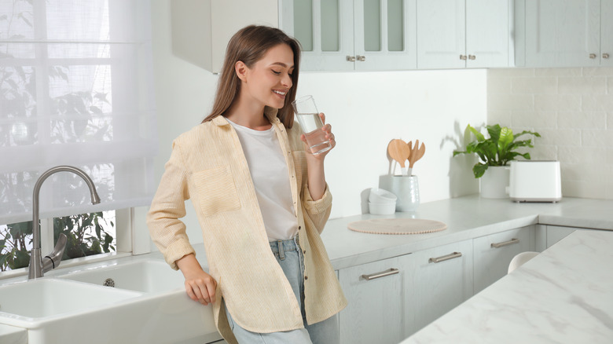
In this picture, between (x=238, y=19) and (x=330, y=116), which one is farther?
(x=330, y=116)

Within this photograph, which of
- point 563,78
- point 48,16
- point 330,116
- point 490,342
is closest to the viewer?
point 490,342

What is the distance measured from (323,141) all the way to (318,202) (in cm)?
19

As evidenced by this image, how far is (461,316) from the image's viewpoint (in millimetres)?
1206

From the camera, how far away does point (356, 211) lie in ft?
10.9

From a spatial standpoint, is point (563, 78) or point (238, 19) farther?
point (563, 78)

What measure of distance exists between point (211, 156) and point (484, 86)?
8.69 ft

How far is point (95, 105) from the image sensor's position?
2.28 metres

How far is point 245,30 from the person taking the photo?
69.3 inches

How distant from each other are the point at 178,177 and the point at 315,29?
3.50 ft

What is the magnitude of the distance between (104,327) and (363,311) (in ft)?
3.59

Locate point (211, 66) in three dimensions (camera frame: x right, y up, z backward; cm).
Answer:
(-35, 39, -260)

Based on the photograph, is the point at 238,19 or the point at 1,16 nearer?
the point at 1,16

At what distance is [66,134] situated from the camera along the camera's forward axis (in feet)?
7.27

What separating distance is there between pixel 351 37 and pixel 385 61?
0.22 meters

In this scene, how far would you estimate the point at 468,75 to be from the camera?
389 centimetres

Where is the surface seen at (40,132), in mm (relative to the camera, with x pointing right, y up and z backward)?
(-819, 122, -2162)

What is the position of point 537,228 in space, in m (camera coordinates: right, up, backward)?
(1.06, -0.26, -3.24)

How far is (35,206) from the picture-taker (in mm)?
2082

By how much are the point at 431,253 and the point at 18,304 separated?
150 centimetres

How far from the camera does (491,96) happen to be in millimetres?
4020

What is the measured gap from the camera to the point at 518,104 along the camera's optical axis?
154 inches

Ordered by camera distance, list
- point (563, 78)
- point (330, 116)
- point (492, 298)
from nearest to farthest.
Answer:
point (492, 298)
point (330, 116)
point (563, 78)
